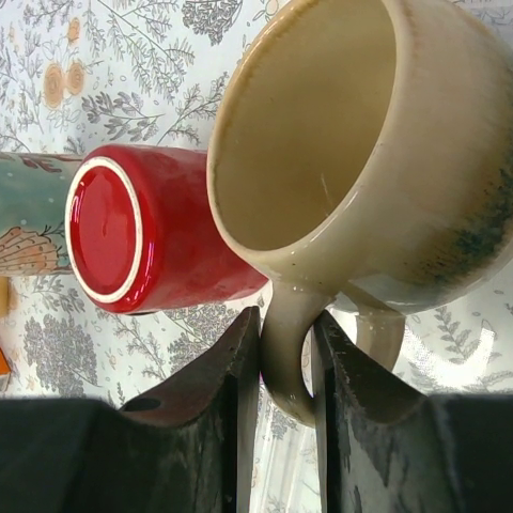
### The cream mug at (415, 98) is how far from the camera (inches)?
~3.9 inches.

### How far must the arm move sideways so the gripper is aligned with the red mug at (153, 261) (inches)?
2.3 inches left.

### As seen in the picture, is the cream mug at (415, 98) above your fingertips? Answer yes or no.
Yes.

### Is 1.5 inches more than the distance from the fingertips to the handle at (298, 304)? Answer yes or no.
Yes.

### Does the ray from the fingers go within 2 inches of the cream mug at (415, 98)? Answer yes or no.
No.

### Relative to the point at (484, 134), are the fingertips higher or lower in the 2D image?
Lower.

